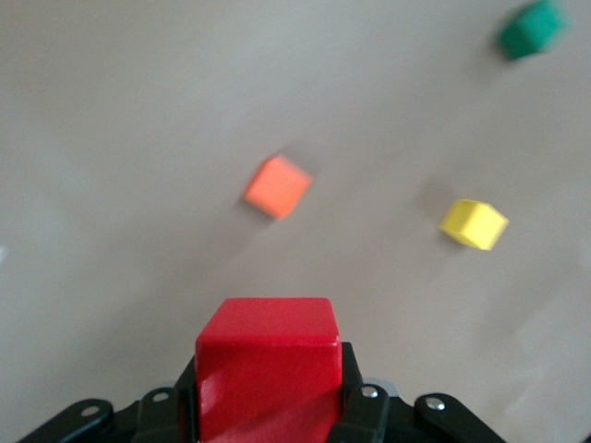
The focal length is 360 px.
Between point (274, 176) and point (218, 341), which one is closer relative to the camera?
point (218, 341)

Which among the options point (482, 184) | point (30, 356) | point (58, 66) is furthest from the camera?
point (482, 184)

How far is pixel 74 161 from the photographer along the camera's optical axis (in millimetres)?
375

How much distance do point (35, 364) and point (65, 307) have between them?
2.83 inches

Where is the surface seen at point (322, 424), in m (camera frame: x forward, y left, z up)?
(0.119, -0.008, -0.067)

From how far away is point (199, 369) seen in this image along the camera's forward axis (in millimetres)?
120

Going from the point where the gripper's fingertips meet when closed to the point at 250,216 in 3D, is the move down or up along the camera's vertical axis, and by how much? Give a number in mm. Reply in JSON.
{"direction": "up", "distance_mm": 73}

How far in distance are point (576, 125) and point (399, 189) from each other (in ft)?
1.04

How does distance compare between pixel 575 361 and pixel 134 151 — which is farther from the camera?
pixel 575 361

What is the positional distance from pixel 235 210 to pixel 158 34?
20.6cm

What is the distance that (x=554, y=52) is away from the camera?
514mm

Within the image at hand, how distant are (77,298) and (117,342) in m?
0.07

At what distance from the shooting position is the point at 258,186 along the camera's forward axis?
38.5cm

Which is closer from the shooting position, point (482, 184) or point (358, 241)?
point (358, 241)

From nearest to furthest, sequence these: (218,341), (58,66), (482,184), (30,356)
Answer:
(218,341), (58,66), (30,356), (482,184)

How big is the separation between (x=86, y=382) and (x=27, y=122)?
0.29 m

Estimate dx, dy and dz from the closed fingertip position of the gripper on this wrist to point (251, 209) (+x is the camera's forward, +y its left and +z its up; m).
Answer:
(0.270, 0.046, 0.082)

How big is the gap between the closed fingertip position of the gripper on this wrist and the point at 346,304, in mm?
338

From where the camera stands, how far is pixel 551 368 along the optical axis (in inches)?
24.43

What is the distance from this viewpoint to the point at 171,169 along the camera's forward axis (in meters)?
0.40

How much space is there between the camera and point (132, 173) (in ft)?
1.29

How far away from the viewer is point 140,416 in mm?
105

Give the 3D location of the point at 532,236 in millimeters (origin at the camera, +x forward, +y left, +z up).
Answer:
(559, -369, -18)

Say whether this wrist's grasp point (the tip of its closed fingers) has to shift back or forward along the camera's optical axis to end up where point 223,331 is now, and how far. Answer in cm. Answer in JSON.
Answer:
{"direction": "back", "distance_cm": 3.7}

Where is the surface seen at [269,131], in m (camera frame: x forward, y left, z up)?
(0.424, 0.035, 0.111)

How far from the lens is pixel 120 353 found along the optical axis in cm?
42.0

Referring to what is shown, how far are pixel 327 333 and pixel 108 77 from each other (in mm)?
376
